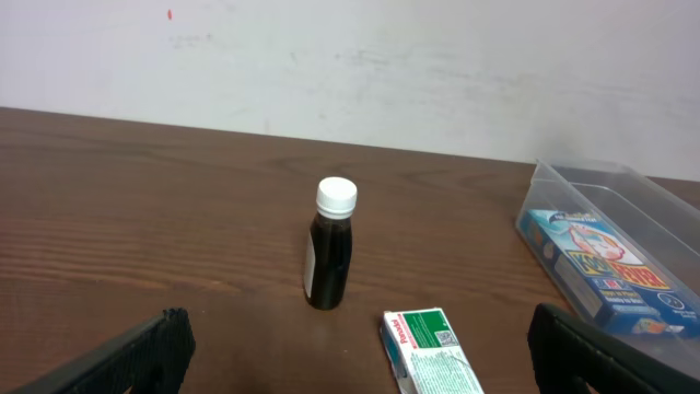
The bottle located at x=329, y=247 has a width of 3.4 cm.
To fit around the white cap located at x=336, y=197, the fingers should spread 2.8 cm.
